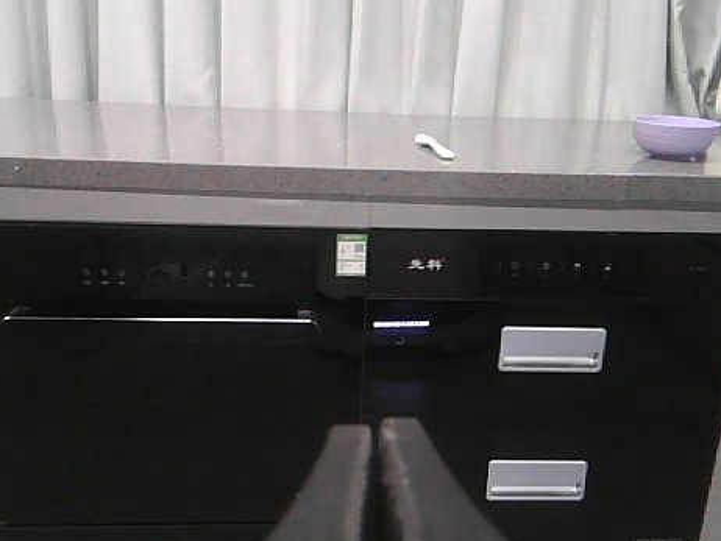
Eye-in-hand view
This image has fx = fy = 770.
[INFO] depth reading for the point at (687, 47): 6 feet
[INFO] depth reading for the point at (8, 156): 3 feet
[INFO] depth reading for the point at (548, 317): 4 feet
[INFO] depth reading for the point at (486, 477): 4 feet
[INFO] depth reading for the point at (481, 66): 5 feet
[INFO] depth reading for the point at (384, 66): 5 feet
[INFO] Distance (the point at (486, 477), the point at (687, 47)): 3 feet
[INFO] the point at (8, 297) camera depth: 4 feet
